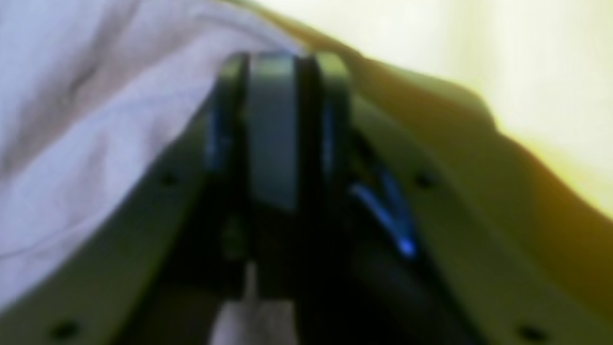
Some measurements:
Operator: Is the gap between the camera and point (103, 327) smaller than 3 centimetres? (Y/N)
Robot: N
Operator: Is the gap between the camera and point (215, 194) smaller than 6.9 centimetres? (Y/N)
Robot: N
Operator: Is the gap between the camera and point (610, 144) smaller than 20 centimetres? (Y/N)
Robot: Y
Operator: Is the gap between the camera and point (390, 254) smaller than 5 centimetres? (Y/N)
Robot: N
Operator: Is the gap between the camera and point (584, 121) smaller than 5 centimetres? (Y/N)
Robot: N
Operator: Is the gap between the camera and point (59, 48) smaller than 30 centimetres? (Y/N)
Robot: Y
